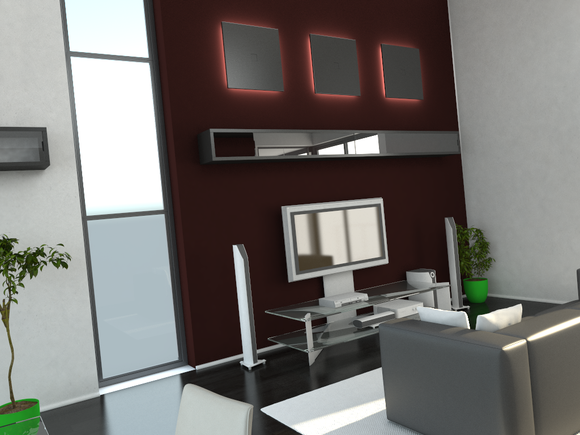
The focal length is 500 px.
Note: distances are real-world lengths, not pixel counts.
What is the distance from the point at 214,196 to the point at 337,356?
6.49ft

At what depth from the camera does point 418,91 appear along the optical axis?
6.65 meters

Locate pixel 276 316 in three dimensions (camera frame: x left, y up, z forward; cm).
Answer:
(15, -107, 539)

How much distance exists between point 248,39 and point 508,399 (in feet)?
13.8

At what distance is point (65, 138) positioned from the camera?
4.31m

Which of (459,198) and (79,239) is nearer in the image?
(79,239)

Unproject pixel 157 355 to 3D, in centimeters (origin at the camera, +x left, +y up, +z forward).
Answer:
(129, -134, 489)

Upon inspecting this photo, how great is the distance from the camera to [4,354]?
4001 mm

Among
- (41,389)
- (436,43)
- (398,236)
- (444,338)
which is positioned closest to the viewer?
(444,338)

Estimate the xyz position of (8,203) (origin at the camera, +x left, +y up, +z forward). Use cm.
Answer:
(227, 12, 406)

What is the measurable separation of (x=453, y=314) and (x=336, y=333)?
2.27 m

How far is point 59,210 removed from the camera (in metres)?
4.26

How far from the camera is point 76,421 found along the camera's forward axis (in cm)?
383

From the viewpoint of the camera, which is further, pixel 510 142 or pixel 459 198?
pixel 459 198

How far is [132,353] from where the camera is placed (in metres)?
4.76

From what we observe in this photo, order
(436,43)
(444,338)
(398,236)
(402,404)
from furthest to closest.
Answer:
(436,43) > (398,236) > (402,404) > (444,338)

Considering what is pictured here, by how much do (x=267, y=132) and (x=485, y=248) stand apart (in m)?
3.46

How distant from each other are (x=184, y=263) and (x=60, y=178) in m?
1.35

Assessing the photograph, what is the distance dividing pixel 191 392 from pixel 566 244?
5814 mm

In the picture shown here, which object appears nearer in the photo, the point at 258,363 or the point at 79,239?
the point at 79,239

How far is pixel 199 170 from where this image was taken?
4968 millimetres

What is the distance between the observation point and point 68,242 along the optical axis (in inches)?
169

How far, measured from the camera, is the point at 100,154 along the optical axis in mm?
4668
